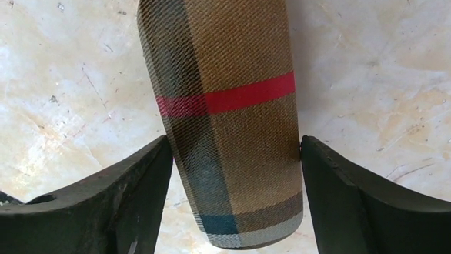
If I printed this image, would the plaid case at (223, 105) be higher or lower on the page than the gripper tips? The plaid case at (223, 105) is higher in the image.
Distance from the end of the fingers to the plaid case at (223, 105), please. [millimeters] Estimated at 31 mm.
